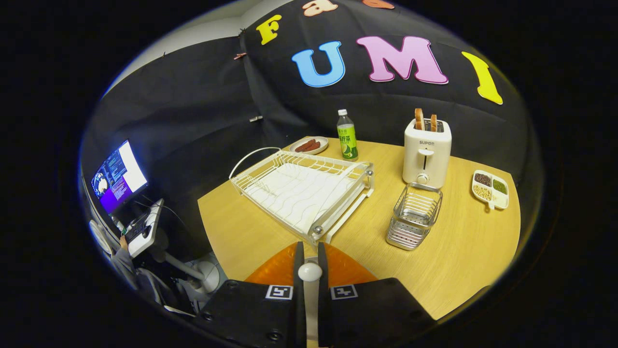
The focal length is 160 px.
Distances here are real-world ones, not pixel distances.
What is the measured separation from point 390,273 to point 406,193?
163mm

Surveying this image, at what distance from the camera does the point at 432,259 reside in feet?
0.587

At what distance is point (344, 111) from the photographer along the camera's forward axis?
0.452 metres

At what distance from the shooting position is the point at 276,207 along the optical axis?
0.418 meters

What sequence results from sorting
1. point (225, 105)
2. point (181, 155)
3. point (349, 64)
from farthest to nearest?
1. point (225, 105)
2. point (181, 155)
3. point (349, 64)

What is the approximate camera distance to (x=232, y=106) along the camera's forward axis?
2.794ft

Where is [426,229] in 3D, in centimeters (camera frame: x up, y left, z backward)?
(-8.5, -17.1, -18.5)

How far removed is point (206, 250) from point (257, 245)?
109.0 cm

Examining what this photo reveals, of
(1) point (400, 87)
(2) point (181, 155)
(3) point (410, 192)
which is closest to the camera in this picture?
(3) point (410, 192)

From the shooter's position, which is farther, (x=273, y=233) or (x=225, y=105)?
(x=225, y=105)

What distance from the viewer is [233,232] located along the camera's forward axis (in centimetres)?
38.4

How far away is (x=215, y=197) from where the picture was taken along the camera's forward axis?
628 millimetres

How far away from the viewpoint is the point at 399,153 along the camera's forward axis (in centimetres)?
53.5

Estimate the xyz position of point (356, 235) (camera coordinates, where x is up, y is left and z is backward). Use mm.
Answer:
(-125, -85, -290)

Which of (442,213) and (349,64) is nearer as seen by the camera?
(442,213)

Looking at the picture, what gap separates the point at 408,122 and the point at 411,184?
460 mm

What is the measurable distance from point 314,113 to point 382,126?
0.395m

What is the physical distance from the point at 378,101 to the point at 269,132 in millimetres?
791

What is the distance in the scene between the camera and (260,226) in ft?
1.258

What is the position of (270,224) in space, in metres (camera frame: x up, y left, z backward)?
(-0.130, 0.110, -0.385)

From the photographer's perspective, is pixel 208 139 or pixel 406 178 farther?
pixel 208 139

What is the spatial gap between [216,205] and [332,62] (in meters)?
0.902

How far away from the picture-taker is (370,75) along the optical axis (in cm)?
49.2
